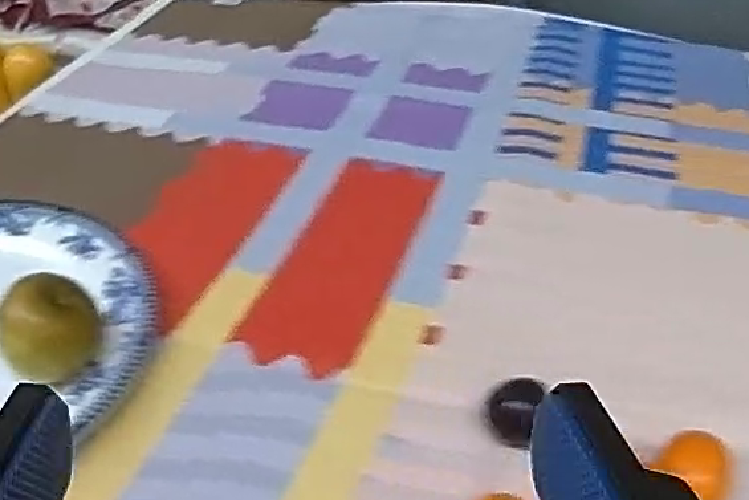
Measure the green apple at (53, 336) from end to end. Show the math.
True span ≈ 4.8 cm
Edges: (16, 281), (78, 374)
Apparent span = sqrt((78 - 16)^2 + (374 - 281)^2) = 112 px
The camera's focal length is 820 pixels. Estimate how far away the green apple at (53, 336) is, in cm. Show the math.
Depth = focal length * true span / apparent span = 820 * 4.8 / 112 = 35.1 cm
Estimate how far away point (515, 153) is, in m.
0.504
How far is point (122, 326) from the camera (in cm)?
36.9
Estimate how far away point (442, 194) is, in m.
0.470
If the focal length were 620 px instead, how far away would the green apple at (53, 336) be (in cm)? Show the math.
Depth = focal length * true span / apparent span = 620 * 4.8 / 112 = 26.6 cm
